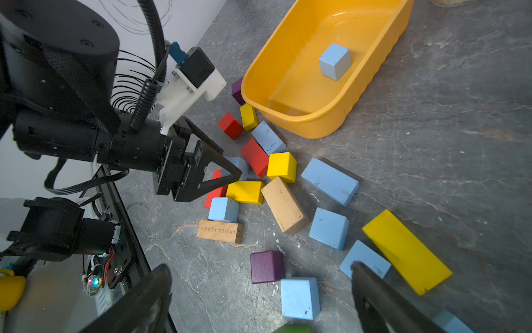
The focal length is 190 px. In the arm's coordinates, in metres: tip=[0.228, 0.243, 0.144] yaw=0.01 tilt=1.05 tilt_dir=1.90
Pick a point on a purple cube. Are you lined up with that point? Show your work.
Purple cube: at (266, 266)
Going straight down, the gripper lands at: (320, 274)
Error right in the picture ≈ -0.049 m
Error up in the picture ≈ 0.006 m
Picture right, in the arm's axes = (cos(yaw), sin(yaw)) = (cos(0.01), sin(0.01)) = (1.000, 0.010)
Picture up, in the arm's axes = (-sin(yaw), cos(yaw)) = (-0.010, 1.000)
Move = error right × picture right + error up × picture up = -0.049 × (1.000, 0.010) + 0.006 × (-0.010, 1.000) = (-0.049, 0.006) m
New position = tip + move = (0.228, 0.243) + (-0.049, 0.006) = (0.179, 0.249) m
Distance to move = √((-0.049)² + 0.006²) = 0.049 m
Lined up (within 0.02 m)? 0.049 ≥ 0.02, so no
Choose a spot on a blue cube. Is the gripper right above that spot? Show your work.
Blue cube: at (299, 298)
Going straight down, the gripper lands at: (320, 274)
Error right in the picture ≈ -0.015 m
Error up in the picture ≈ -0.019 m
Picture right, in the arm's axes = (cos(yaw), sin(yaw)) = (cos(0.01), sin(0.01)) = (1.000, 0.010)
Picture up, in the arm's axes = (-sin(yaw), cos(yaw)) = (-0.010, 1.000)
Move = error right × picture right + error up × picture up = -0.015 × (1.000, 0.010) + (-0.019) × (-0.010, 1.000) = (-0.015, -0.019) m
New position = tip + move = (0.228, 0.243) + (-0.015, -0.019) = (0.213, 0.224) m
Distance to move = √((-0.015)² + (-0.019)²) = 0.024 m
Lined up (within 0.02 m)? 0.024 ≥ 0.02, so no
